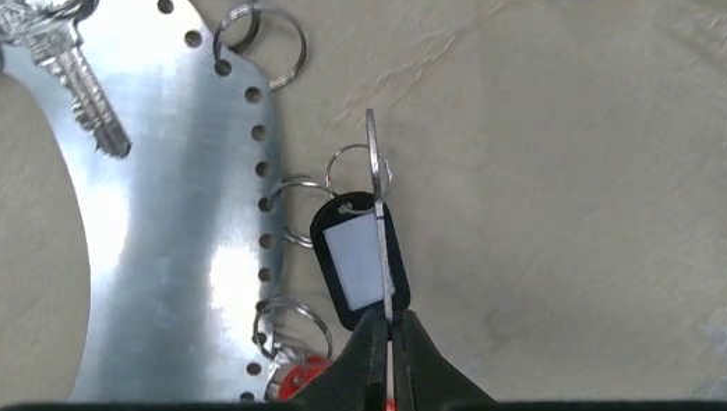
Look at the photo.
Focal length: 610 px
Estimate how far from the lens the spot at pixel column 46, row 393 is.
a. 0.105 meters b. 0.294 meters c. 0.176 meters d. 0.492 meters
c
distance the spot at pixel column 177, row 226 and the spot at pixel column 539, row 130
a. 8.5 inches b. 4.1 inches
b
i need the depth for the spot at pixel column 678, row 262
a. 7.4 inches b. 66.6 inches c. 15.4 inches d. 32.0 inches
a
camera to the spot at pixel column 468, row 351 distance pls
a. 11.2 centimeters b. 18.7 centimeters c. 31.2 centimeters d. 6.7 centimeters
b
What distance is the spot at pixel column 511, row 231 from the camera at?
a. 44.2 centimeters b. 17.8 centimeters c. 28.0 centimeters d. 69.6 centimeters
b
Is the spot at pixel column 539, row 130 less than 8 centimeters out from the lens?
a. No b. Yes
a
